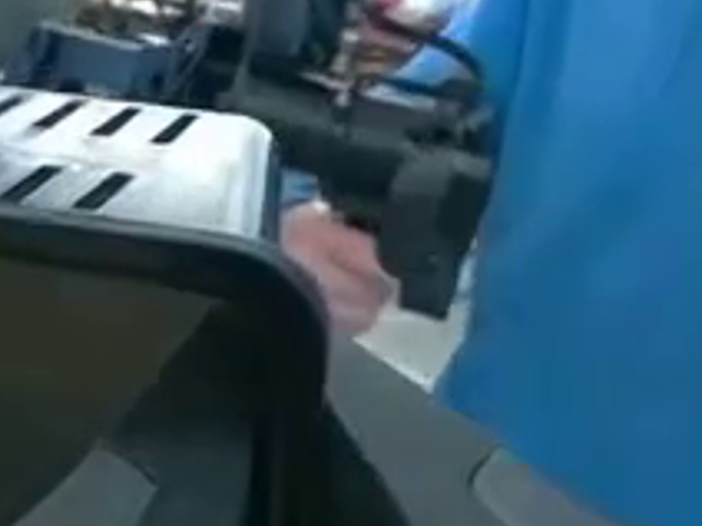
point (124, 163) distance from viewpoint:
10.6 centimeters
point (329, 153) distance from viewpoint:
50.9 centimeters
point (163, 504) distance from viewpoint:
6.6 centimeters
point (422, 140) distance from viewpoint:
52.1 centimeters
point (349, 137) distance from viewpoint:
51.0 centimeters
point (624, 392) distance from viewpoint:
64.5 centimeters
